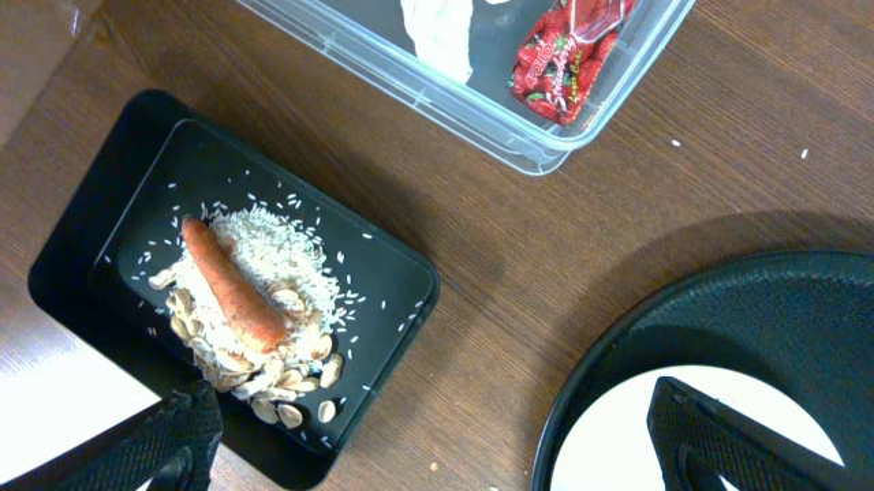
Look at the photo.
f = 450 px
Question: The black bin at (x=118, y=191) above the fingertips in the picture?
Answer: Yes.

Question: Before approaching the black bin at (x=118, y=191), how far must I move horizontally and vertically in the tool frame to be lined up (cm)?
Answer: Go 26.0cm left and 4.4cm down.

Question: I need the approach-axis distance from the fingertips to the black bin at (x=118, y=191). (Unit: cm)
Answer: About 26.9cm, forward only.

